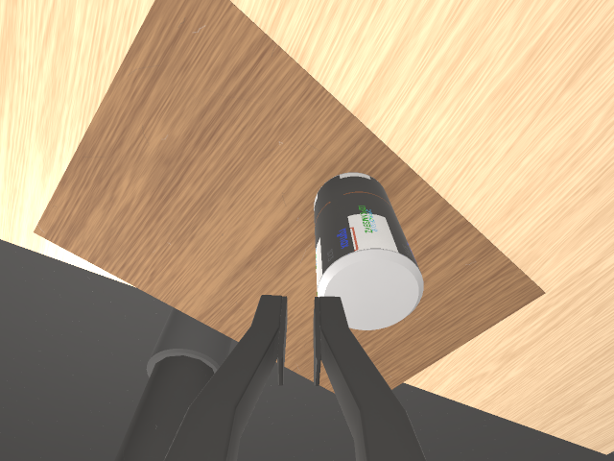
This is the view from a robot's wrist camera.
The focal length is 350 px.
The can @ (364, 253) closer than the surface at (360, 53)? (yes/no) yes
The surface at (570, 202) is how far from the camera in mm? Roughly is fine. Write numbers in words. three hundred twenty-three millimetres
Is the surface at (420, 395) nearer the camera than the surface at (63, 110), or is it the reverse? the surface at (63, 110)
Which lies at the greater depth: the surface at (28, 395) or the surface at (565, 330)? the surface at (28, 395)
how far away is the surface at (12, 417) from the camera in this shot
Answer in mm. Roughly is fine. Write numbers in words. one thousand seven hundred twenty-one millimetres
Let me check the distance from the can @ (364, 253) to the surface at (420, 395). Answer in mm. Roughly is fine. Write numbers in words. one thousand six hundred eighty-six millimetres
